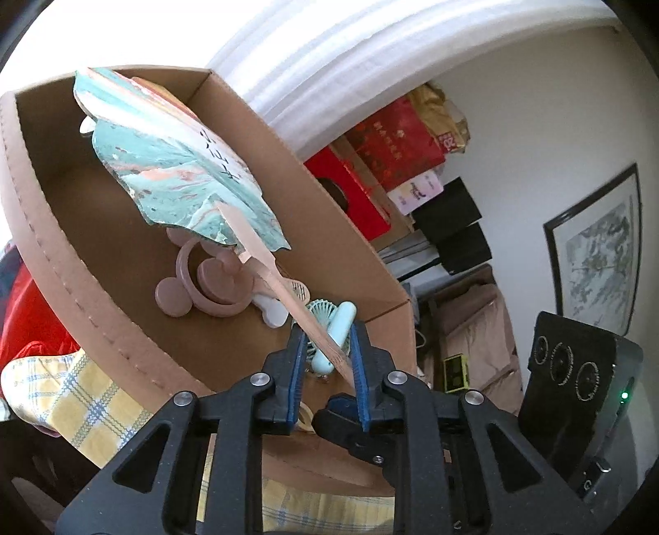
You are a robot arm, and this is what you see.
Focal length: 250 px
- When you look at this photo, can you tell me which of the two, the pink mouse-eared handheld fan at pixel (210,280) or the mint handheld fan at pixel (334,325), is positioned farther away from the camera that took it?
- the mint handheld fan
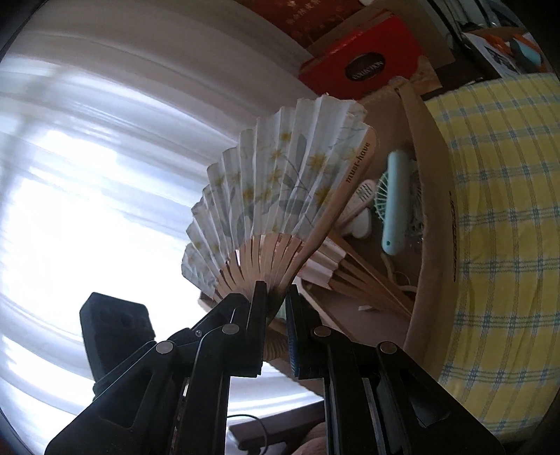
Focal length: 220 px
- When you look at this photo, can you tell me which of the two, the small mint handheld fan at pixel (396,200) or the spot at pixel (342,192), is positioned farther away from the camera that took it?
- the small mint handheld fan at pixel (396,200)
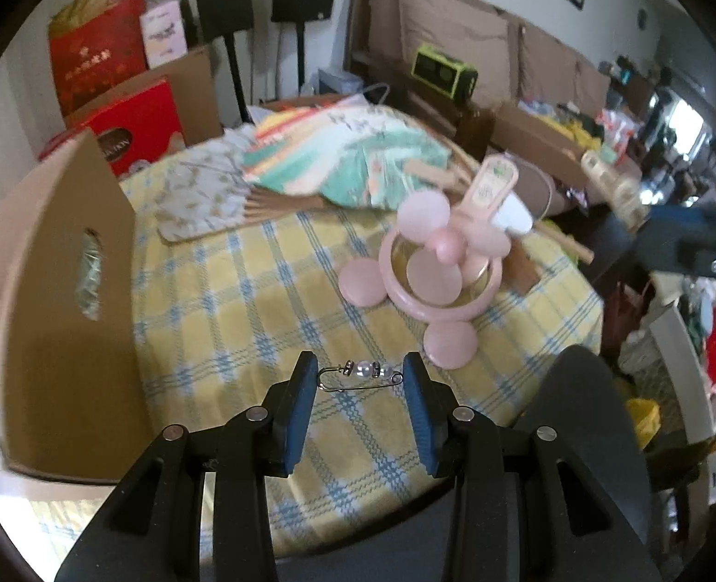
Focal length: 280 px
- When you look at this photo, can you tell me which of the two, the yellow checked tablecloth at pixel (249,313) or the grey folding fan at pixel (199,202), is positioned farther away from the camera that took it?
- the grey folding fan
